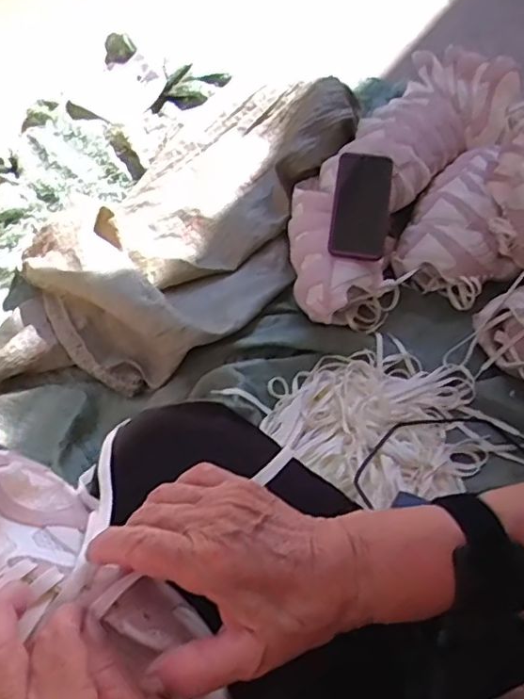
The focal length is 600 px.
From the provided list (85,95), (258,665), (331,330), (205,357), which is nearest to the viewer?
(258,665)

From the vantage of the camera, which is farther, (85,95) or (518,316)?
(85,95)

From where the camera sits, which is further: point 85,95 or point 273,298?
point 85,95

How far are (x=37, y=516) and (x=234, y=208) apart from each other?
2.410 feet

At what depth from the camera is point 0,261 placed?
98.4 cm

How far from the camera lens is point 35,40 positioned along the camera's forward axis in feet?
4.032

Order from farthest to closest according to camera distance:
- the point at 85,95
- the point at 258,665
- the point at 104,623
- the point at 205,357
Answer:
the point at 85,95 > the point at 205,357 > the point at 104,623 > the point at 258,665

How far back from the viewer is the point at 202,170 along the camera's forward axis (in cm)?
102.7

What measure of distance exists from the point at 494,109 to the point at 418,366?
480mm

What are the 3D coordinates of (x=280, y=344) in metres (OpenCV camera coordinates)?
(0.028, -0.008, 0.902)

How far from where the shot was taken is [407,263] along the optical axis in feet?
3.050

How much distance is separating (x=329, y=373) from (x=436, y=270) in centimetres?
24.3

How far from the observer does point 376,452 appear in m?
0.796

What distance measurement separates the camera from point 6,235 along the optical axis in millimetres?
981

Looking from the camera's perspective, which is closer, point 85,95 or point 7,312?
point 7,312

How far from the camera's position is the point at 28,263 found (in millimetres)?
881

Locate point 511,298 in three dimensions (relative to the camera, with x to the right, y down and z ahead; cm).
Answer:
(37.0, -7.6, 88.8)

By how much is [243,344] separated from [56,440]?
11.49 inches

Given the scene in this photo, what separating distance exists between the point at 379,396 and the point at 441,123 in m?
0.498

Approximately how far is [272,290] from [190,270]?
13.4cm

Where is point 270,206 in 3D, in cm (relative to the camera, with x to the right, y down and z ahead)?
(1.4, -23.4, 98.0)

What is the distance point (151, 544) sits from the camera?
10.65 inches

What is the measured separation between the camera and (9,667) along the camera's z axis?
24.6 centimetres
